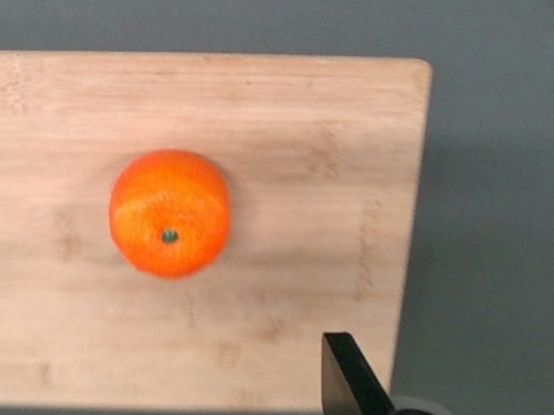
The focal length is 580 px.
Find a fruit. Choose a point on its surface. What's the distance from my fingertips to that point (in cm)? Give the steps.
Where the fingertips would meet: at (156, 371), depth: about 16.4 cm
Fruit: at (169, 200), depth: about 29.4 cm
Ahead = object depth - fingertip depth = 29.4 - 16.4 = 13.0 cm
Right of the fingertips: about -0.1 cm
Down from the fingertips: about -3.9 cm
Straight-line distance = sqrt(ahead^2 + right^2 + down^2) = sqrt(13.0^2 + (-0.1)^2 + (-3.9)^2) = 13.6 cm
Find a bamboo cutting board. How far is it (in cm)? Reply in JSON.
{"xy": [2, 148], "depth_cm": 34.3}
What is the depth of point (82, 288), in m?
0.37
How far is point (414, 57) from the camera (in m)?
0.34
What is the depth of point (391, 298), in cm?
36.8
